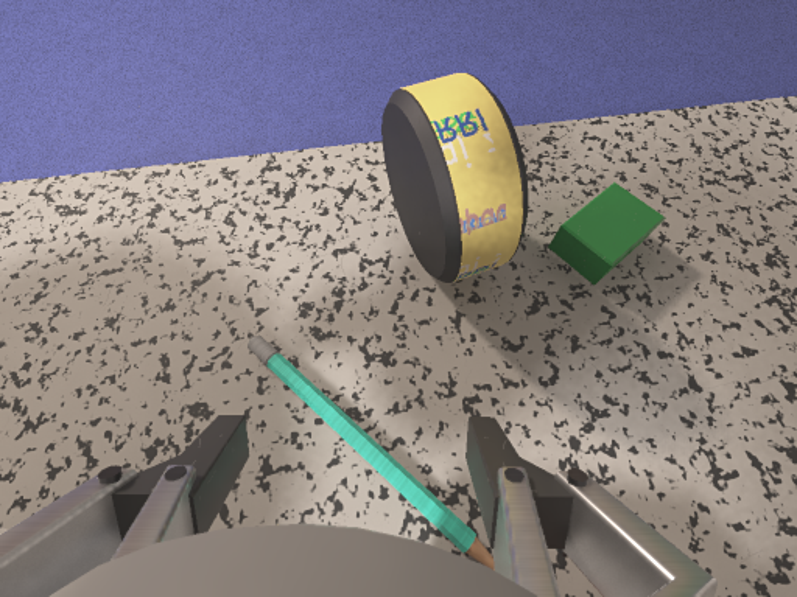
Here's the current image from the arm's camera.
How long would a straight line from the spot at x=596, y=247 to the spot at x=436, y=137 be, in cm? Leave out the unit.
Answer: 10.2
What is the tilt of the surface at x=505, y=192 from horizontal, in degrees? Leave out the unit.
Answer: 49
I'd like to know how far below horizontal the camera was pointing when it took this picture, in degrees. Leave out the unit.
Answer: 64
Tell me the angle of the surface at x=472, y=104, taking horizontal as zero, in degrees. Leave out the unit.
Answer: 4
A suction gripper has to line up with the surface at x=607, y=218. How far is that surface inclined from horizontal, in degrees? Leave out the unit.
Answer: 0
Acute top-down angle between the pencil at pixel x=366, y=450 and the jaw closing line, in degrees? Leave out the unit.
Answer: 40
